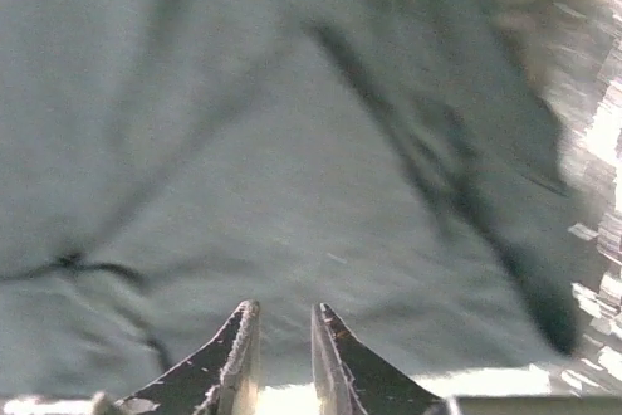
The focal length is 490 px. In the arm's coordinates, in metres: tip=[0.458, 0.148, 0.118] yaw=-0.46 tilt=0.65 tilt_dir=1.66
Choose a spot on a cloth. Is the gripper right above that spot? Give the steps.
Cloth: pixel (197, 170)
Spot straight below the gripper: (366, 223)
Gap right in the image ≈ -0.093 m
Gap up in the image ≈ 0.022 m
Image right, in the arm's axes = (cos(yaw), sin(yaw)) = (cos(-0.46), sin(-0.46)) = (0.896, -0.444)
Image up, in the arm's axes = (-sin(yaw), cos(yaw)) = (0.444, 0.896)
Move = gap right × image right + gap up × image up = -0.093 × (0.896, -0.444) + 0.022 × (0.444, 0.896) = (-0.074, 0.061) m
Goal = tip + move = (0.458, 0.148) + (-0.074, 0.061) = (0.384, 0.209) m
Length of the move = √((-0.074)² + 0.061²) = 0.096 m
Lined up (within 0.02 m)? 0.096 ≥ 0.02, so no
